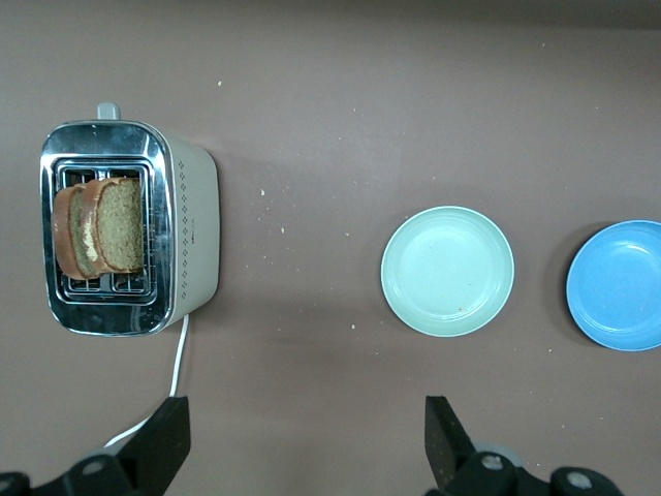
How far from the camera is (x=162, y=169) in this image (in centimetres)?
44.7

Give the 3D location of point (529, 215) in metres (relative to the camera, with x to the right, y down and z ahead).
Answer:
(0.300, -0.057, 0.610)

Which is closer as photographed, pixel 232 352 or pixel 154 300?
pixel 154 300

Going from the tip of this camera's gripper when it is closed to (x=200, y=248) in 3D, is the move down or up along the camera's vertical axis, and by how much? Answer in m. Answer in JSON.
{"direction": "up", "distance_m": 0.068}

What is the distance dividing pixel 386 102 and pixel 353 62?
7.8cm

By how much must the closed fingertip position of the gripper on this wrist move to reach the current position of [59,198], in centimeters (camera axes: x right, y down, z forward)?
(-27.7, -11.8, 25.0)

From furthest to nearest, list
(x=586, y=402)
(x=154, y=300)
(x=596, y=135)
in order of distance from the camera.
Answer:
(x=586, y=402) → (x=596, y=135) → (x=154, y=300)

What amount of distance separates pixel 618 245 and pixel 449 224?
0.256 meters

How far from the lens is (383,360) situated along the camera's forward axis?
0.642 meters

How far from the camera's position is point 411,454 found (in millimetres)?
656

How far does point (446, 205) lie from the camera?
61.4cm

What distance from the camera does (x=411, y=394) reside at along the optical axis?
645 mm

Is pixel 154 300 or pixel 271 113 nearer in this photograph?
pixel 154 300

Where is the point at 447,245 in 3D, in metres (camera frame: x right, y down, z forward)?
(0.174, -0.011, 0.612)

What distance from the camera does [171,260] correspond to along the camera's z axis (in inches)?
18.09

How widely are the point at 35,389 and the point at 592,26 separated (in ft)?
3.444

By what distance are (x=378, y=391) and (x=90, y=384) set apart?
48.1 centimetres

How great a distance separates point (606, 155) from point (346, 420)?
577mm

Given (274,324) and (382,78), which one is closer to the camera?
(382,78)

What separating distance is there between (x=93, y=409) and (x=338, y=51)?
70.6 centimetres

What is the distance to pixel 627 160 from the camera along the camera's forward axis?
59.6cm

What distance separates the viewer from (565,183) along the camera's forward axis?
60.3cm

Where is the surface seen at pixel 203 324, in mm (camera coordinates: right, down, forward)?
(-210, 117, 647)

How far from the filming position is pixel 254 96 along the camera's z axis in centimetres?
60.9

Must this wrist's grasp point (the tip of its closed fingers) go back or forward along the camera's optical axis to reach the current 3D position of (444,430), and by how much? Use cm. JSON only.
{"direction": "back", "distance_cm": 4.2}

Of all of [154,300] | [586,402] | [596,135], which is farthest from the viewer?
[586,402]

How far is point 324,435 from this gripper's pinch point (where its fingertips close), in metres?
0.549
